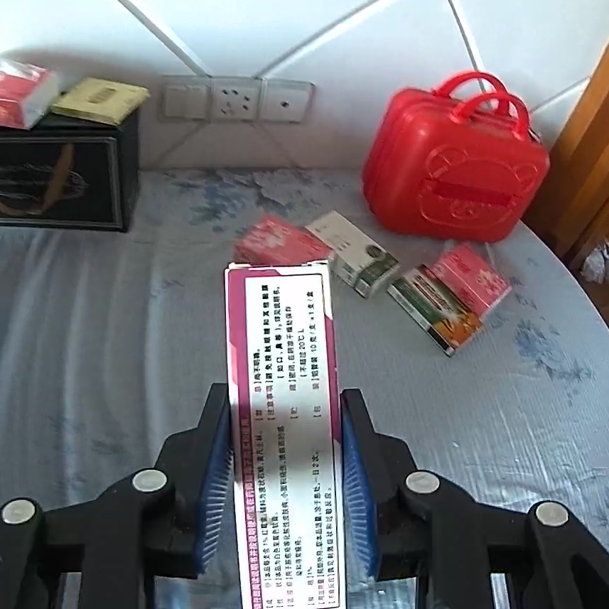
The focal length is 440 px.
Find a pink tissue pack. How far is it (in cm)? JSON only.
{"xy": [279, 241], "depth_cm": 58.5}
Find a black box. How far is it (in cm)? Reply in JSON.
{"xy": [55, 178], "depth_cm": 51.9}
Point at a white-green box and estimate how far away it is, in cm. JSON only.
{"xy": [354, 254], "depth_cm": 63.4}
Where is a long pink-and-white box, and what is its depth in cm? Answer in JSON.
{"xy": [283, 419], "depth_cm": 10.7}
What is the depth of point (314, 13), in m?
0.572
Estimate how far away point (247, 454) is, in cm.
10.6
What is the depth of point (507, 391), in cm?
57.1
